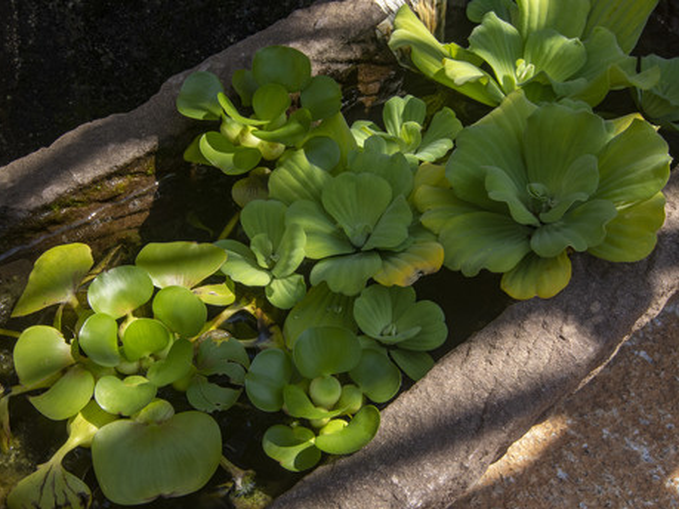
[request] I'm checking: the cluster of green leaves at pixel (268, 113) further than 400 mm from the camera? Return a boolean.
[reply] true
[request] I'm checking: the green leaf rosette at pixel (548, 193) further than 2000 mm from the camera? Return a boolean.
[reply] false
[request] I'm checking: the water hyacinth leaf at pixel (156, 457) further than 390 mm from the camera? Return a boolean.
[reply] true
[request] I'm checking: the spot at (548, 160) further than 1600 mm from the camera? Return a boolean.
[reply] false
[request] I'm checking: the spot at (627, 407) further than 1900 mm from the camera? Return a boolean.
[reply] false
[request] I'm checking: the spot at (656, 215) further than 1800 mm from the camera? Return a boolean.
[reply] false
